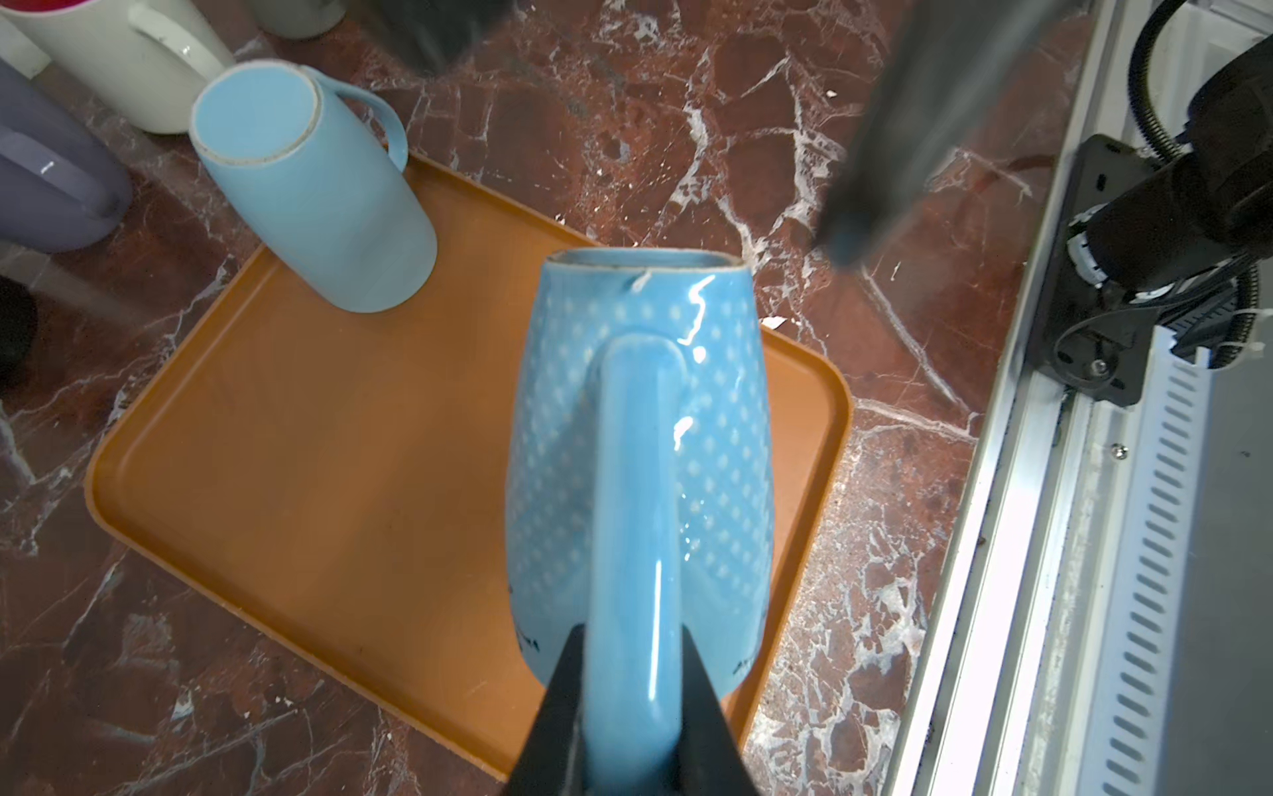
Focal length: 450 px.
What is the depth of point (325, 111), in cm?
20.3
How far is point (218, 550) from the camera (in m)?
0.247
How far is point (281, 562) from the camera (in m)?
0.247
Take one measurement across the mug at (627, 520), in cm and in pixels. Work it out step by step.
True size ≈ 6.8 cm
Opposite edges: (506, 520), (773, 520)
Apparent size = 773 - 506 = 267 px
